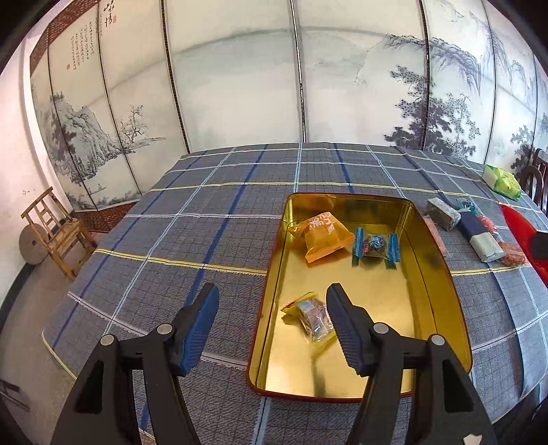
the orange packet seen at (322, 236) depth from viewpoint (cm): 24.1
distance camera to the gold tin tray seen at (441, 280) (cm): 15.9
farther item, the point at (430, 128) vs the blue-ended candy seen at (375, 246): point at (430, 128)
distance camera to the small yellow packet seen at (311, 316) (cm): 16.9
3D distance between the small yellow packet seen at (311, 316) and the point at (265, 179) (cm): 32.3
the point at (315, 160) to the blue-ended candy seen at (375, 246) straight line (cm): 32.7
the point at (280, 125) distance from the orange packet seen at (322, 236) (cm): 63.1
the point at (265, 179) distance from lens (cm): 43.1
